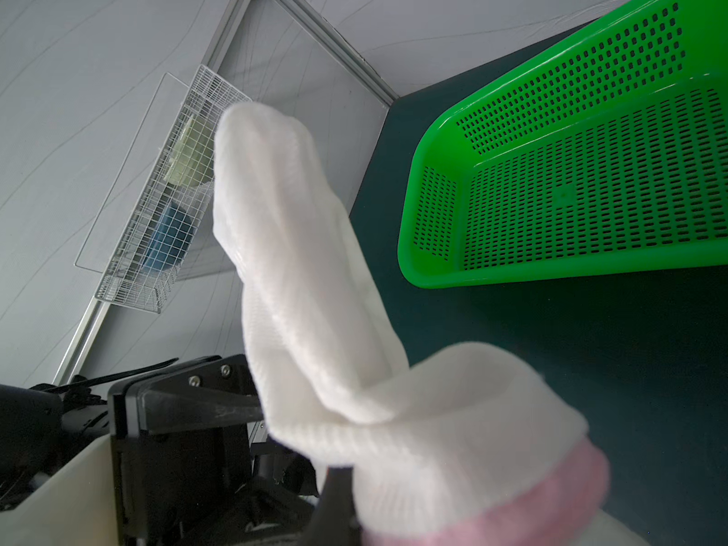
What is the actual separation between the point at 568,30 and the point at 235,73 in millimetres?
610

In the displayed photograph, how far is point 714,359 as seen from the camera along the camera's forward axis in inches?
9.98

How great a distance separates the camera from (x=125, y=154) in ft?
1.815

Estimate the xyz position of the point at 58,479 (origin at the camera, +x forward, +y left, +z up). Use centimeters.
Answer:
(11.1, 10.8, -6.8)

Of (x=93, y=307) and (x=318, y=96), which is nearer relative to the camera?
(x=93, y=307)

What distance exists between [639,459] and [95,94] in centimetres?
86.2

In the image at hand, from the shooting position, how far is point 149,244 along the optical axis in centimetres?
52.8

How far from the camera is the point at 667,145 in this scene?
1.052ft

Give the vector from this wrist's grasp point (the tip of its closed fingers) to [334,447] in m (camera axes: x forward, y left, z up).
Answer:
(-0.013, 0.009, 0.004)

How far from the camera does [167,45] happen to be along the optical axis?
1.832 ft

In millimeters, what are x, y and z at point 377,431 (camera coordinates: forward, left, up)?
(81, -4, -38)

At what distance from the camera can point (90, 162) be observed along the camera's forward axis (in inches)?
20.90

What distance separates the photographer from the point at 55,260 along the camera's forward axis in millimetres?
529

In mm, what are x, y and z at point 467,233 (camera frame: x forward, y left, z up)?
(483, -163, 59)

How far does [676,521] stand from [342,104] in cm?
83.2

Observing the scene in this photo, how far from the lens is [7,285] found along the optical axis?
504mm

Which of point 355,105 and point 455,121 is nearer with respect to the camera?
point 455,121

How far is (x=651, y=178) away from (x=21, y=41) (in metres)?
0.880

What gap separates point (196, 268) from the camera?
0.637 meters

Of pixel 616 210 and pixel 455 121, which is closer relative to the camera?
pixel 616 210

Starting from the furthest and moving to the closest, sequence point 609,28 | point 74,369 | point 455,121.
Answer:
point 74,369
point 455,121
point 609,28

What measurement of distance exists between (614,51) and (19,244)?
2.879 ft

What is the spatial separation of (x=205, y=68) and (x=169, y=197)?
0.720 ft

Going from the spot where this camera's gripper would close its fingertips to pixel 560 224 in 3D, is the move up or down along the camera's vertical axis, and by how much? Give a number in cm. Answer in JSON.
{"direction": "up", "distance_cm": 10.4}

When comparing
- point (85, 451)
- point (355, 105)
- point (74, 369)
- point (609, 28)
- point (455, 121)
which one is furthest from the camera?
point (355, 105)

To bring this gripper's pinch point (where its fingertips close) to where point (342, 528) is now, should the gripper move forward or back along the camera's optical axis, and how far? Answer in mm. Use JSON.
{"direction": "back", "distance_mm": 37}

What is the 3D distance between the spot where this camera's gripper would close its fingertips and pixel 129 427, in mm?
111
